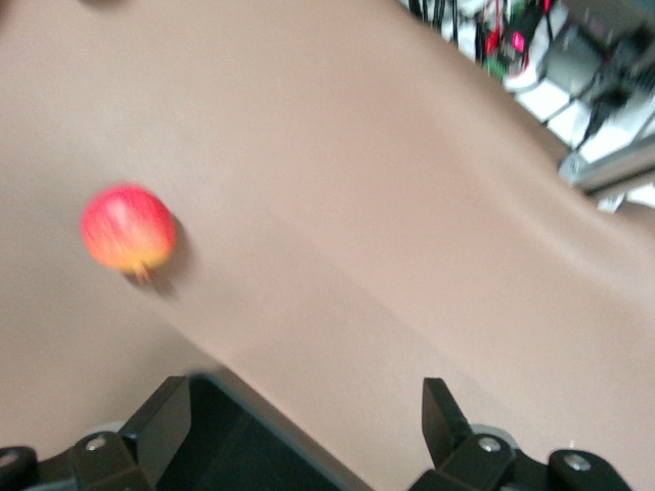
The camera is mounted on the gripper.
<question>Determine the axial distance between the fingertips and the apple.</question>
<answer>7.0 in</answer>
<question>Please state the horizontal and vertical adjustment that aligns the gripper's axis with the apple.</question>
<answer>Left 6.4 in and up 2.7 in</answer>
